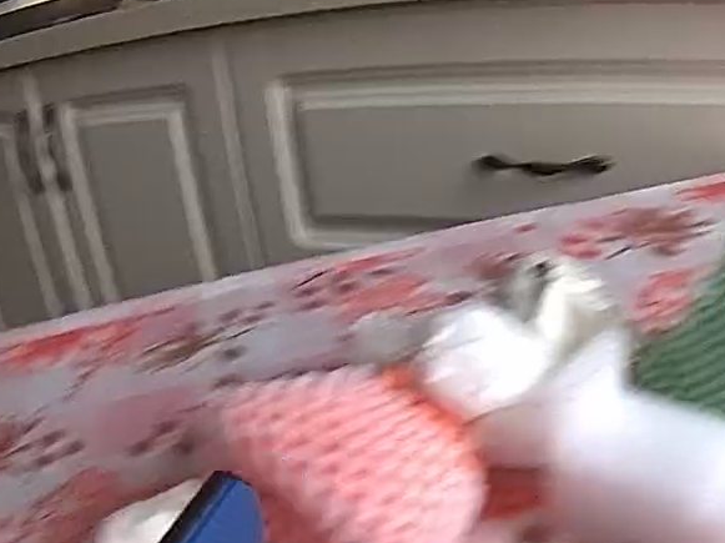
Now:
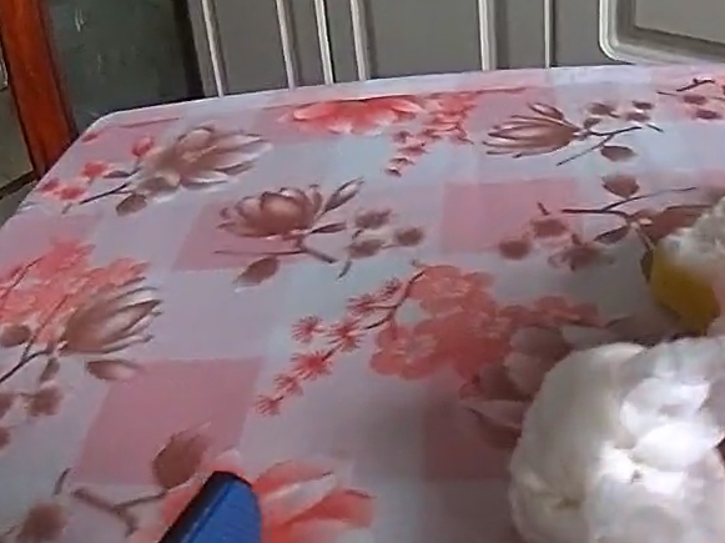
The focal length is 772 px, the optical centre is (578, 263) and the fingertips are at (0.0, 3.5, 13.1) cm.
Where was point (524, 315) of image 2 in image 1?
[140, 496]
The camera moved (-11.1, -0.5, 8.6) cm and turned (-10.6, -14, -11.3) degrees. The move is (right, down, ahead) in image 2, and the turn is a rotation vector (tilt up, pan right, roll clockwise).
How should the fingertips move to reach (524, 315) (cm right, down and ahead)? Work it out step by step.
In image 1: (140, 496)
Lens distortion: too large to triangulate
Estimated depth ≈ 26.1 cm
Right of the camera = (x - centre x) · depth / focal length = (524 - 578) · 26.1 / 772 = -1.8 cm
Down from the camera = (y - centre y) · depth / focal length = (315 - 263) · 26.1 / 772 = 1.8 cm
From the fingertips = (right, down, depth) - fingertips = (-1.8, 1.8, 26.1) - (0.0, 3.5, 13.1) = (-1.8, -1.7, 13.0) cm
Between the fingers? no
